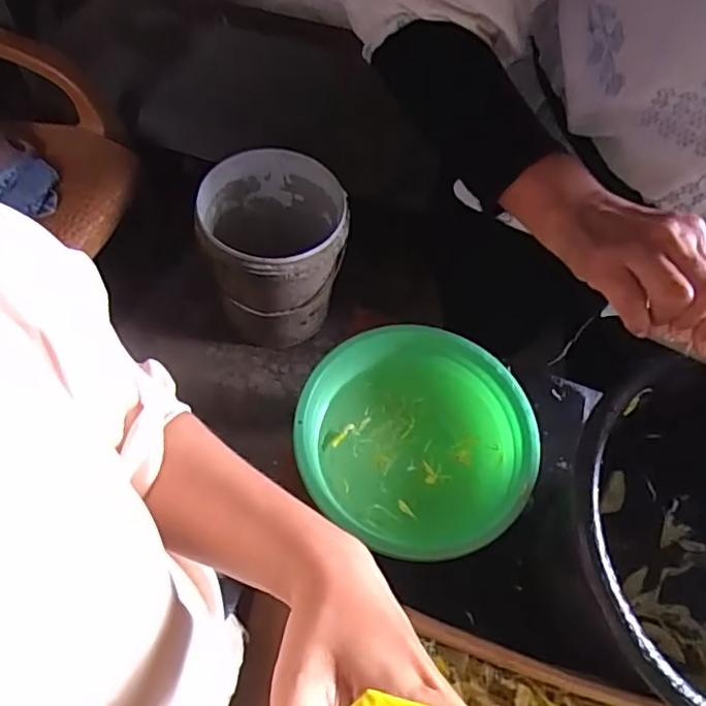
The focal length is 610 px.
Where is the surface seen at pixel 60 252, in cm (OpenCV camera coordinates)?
(-13.4, -4.6, 27.8)

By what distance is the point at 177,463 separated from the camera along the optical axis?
13.08 inches

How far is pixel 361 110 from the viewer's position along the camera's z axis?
118.4 cm

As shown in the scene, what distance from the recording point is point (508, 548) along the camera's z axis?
627mm

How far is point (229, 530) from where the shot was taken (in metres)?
0.308

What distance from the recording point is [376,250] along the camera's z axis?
4.928ft

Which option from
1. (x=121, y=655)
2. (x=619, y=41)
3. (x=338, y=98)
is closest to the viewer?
(x=121, y=655)

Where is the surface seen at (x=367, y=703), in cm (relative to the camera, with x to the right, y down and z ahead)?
(0.5, 11.3, 19.6)

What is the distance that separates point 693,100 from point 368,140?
2.907 ft

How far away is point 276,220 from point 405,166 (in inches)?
13.10

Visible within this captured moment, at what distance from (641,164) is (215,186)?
939mm

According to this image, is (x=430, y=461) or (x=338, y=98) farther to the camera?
(x=338, y=98)

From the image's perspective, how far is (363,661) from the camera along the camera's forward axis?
0.226 m

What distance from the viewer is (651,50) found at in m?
0.426

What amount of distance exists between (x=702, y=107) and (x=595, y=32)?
0.100 meters

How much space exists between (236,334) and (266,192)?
340 mm

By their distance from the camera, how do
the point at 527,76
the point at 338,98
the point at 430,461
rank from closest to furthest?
1. the point at 527,76
2. the point at 430,461
3. the point at 338,98

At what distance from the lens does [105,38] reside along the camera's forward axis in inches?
48.75

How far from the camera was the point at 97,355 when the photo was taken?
290 mm

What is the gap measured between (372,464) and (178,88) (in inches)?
40.89

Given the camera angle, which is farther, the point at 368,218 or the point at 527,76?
the point at 368,218

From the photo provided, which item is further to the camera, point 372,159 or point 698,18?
point 372,159

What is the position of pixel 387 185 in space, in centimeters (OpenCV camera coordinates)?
(7.7, -37.3, 134.5)
